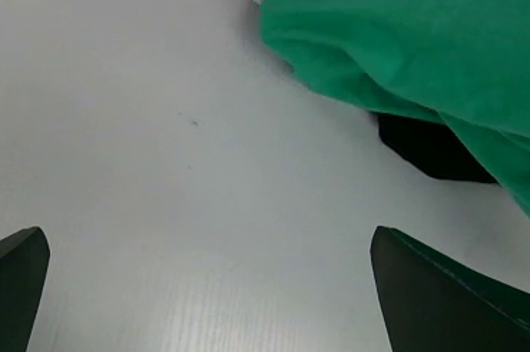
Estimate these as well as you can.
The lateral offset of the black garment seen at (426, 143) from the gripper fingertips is 165 mm to the right.
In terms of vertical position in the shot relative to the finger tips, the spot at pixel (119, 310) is further down.
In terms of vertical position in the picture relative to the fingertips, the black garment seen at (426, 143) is further up.
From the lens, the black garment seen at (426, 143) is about 433 mm away.
